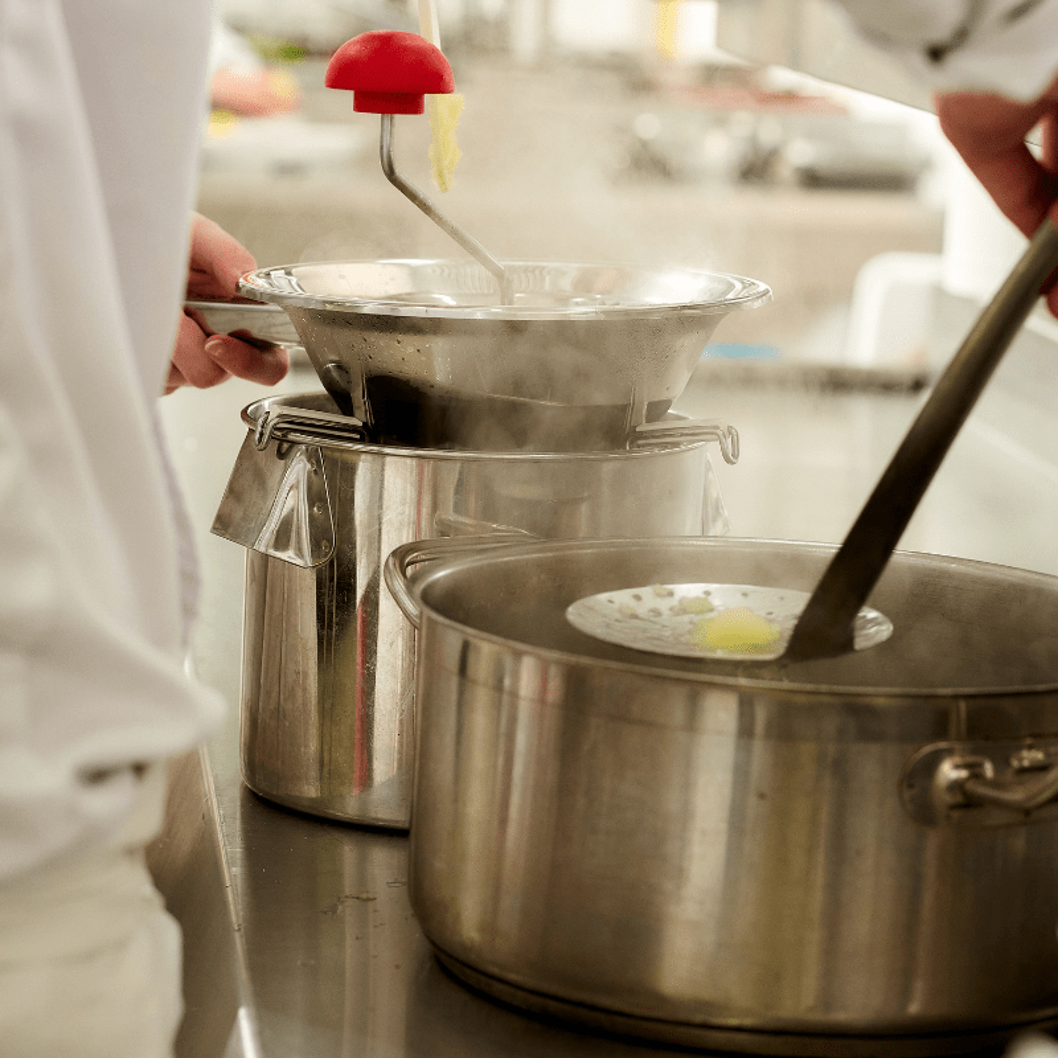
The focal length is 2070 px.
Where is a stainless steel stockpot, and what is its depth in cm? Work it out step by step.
Location: (344, 599)
Opposite edges: (241, 694), (701, 441)
Size in the image = √((701 − 241)² + (694 − 441)²) = 525 px
Actual size ≈ 31.0 cm
Depth = focal length × actual size ÷ size in the image = 2070 × 31.0 ÷ 525 = 122.2 cm
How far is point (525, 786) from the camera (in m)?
0.997
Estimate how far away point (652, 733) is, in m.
0.964
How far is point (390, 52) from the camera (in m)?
1.236
